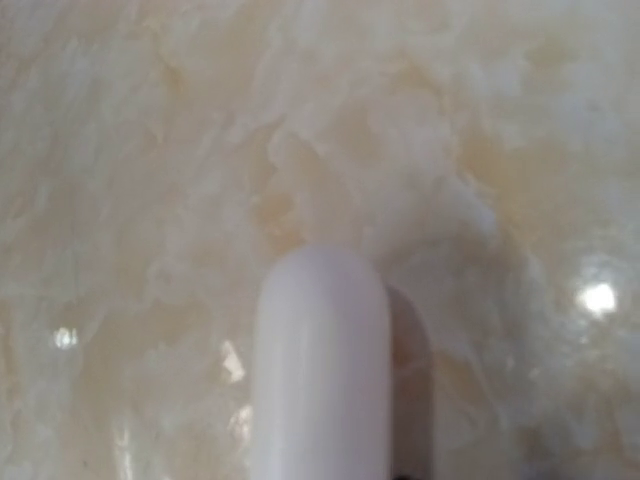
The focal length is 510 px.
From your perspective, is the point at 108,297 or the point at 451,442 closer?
the point at 451,442

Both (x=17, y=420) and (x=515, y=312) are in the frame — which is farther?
(x=17, y=420)

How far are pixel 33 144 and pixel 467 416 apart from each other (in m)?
0.23

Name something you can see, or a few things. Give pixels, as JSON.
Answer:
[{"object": "case", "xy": [320, 370]}]

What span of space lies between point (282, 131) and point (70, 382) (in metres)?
0.11

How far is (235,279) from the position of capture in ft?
0.44

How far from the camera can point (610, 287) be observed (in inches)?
3.44

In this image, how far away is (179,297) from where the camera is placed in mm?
144

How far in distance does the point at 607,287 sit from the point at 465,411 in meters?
0.04

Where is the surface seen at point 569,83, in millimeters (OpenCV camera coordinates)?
(55, -34, 102)

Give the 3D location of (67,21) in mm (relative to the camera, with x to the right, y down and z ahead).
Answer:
(-135, -120, 250)

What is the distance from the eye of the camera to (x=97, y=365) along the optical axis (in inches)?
6.15

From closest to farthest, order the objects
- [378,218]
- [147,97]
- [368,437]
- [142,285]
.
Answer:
[368,437] < [378,218] < [142,285] < [147,97]

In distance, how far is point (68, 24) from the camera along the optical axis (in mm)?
248

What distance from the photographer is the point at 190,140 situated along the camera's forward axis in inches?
6.33

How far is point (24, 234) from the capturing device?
20.6 centimetres

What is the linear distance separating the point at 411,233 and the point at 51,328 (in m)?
0.14

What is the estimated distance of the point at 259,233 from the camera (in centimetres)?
13.5
